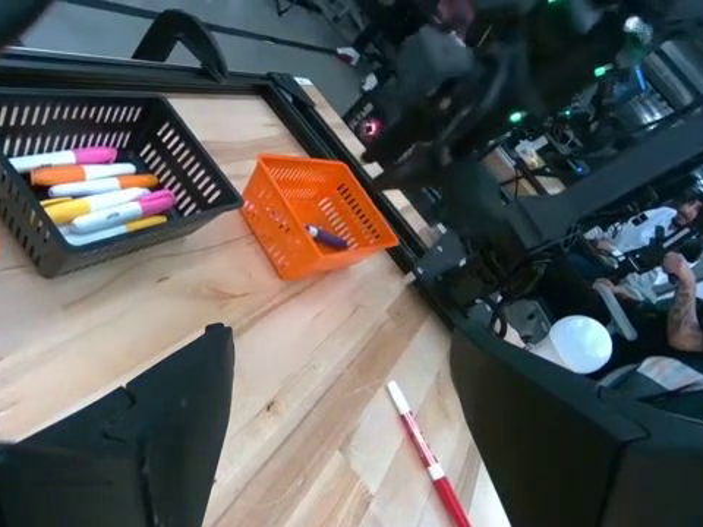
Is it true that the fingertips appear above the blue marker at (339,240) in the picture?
No.
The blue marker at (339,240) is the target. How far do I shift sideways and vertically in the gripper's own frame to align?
To center the blue marker at (339,240) on the tool axis, the gripper moves 25 millimeters right and 92 millimeters down.
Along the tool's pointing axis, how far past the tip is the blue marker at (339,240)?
Depth-wise, along the approach, the blue marker at (339,240) lies in front of the fingers by 395 millimeters.
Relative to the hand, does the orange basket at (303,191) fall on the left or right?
With the gripper as reference, the orange basket at (303,191) sits to the left.
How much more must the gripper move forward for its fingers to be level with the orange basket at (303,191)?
The along-axis distance from the fingertips to the orange basket at (303,191) works out to 415 millimeters.
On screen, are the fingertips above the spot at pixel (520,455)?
Yes.
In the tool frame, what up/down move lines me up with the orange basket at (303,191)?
The up/down offset of the orange basket at (303,191) from the tool axis, in the tool frame, is 42 millimeters down.
